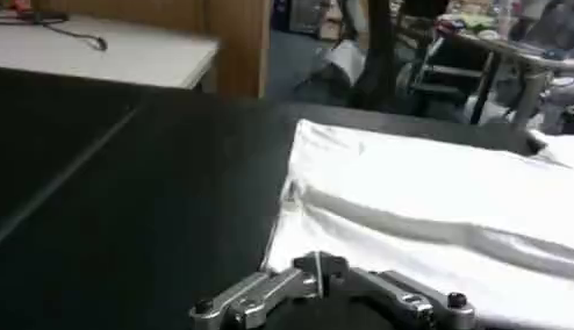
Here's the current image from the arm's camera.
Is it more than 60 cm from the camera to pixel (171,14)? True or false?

true

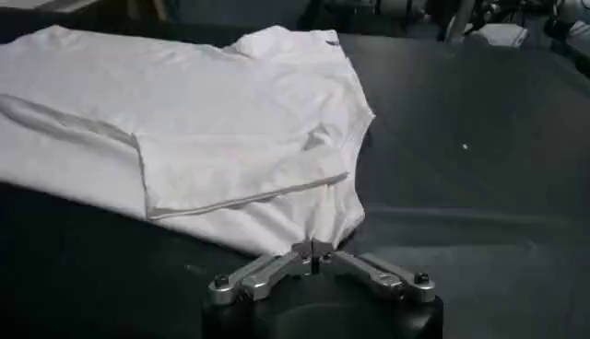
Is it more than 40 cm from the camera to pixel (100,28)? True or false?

true

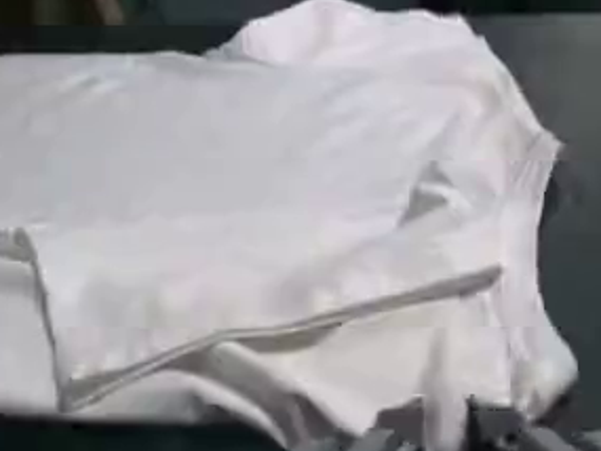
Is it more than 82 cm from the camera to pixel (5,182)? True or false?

false

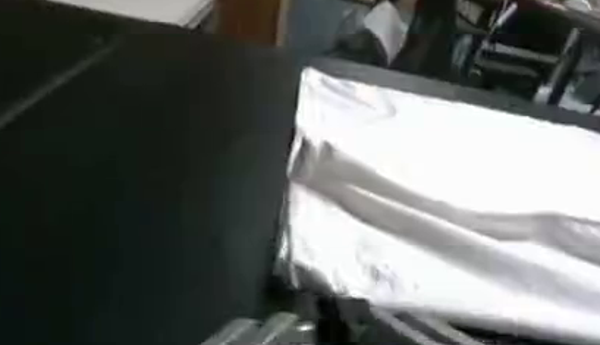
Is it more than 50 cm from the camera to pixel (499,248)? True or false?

false

